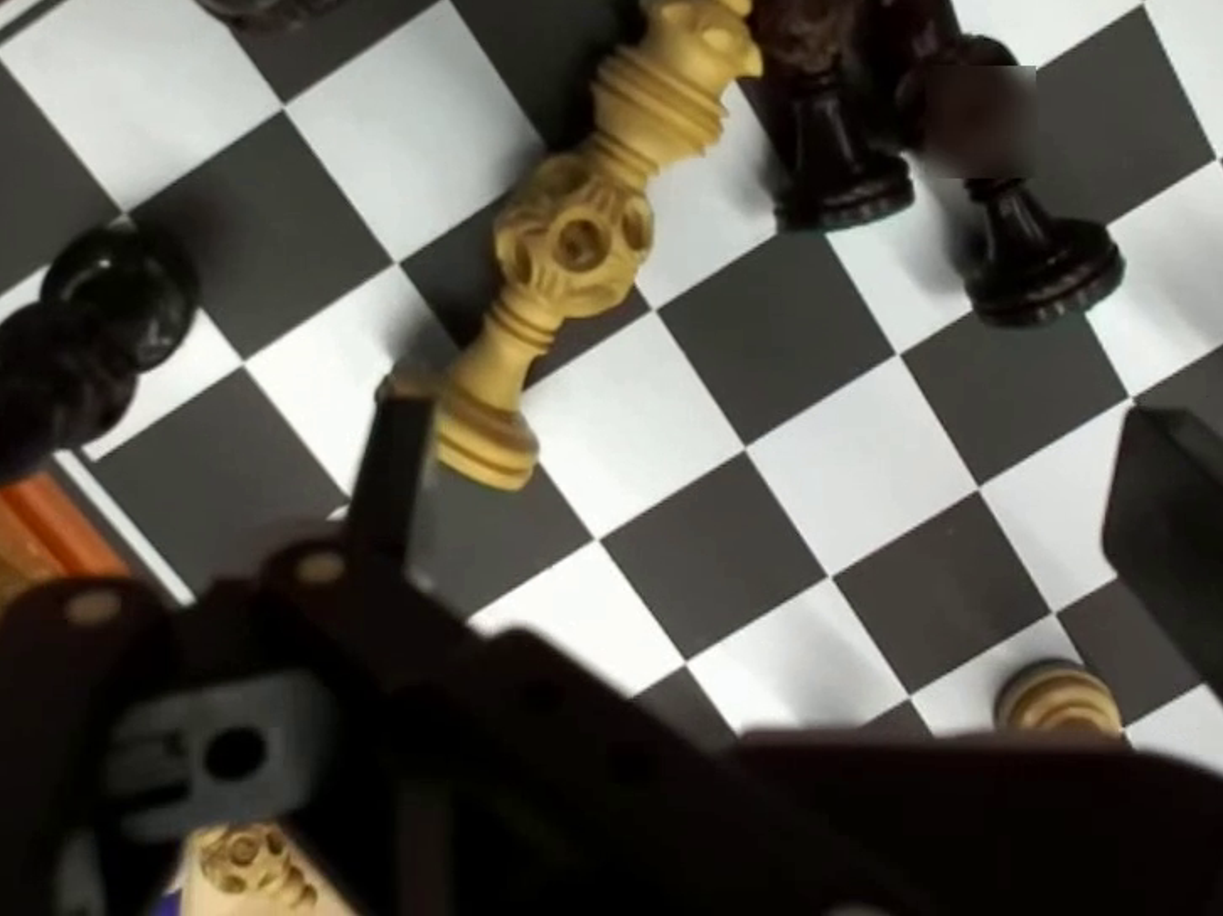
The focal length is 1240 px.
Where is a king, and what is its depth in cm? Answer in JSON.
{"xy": [578, 223], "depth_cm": 23.7}
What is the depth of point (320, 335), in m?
0.26
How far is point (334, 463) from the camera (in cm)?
26.7
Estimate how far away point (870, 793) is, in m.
0.09
